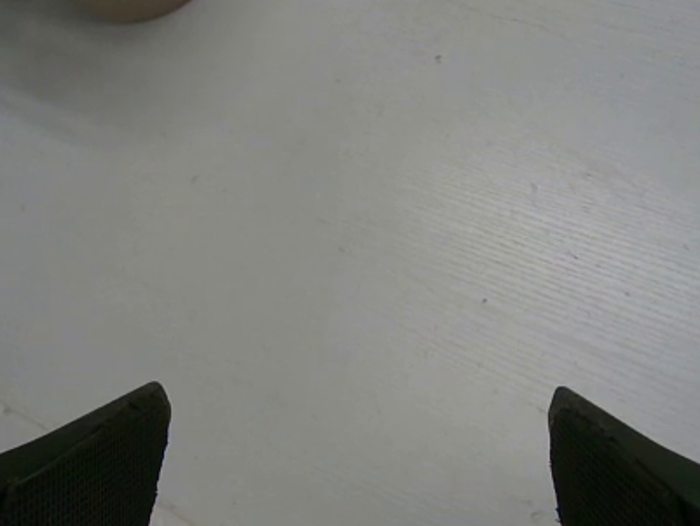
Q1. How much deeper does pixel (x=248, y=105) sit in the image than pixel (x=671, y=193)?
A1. My estimate is 0.103m.

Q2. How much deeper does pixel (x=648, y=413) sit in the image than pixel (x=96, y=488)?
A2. My estimate is 0.250m.

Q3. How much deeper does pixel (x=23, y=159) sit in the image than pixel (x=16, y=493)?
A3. My estimate is 0.454m.

